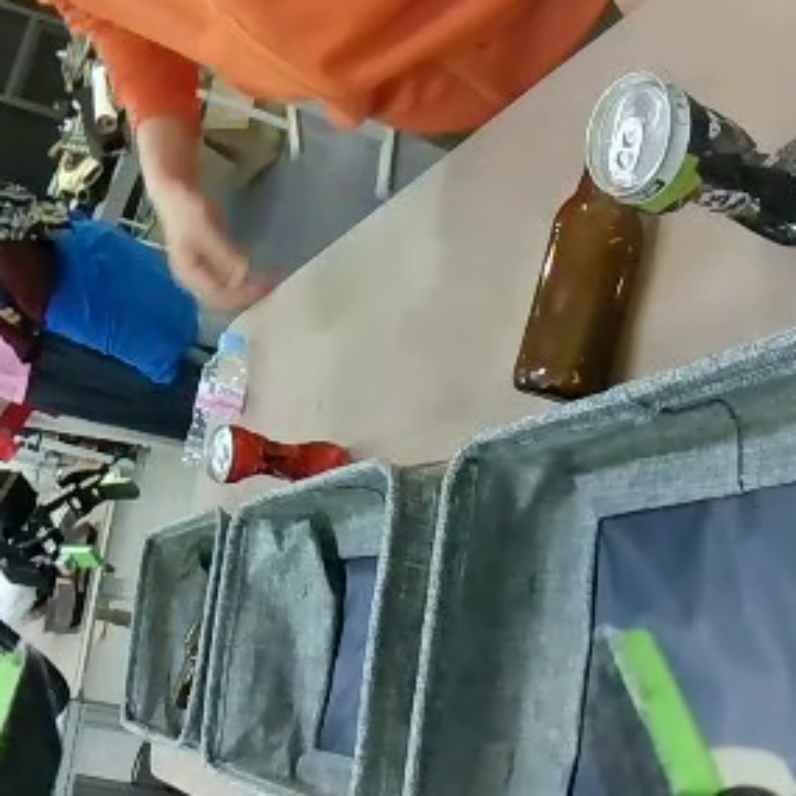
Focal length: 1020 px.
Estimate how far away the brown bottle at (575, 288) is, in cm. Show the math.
Physical size ≈ 5.4 cm
Edges: (540, 279), (630, 302)
Size in pixels = sqrt((630 - 540)^2 + (302 - 279)^2) = 93 px
Distance from the camera = focal length * physical size / size in pixels = 1020 * 5.4 / 93 = 59.2 cm
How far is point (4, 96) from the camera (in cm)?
576.9
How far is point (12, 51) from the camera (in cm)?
580.6
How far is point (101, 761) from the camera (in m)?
3.010
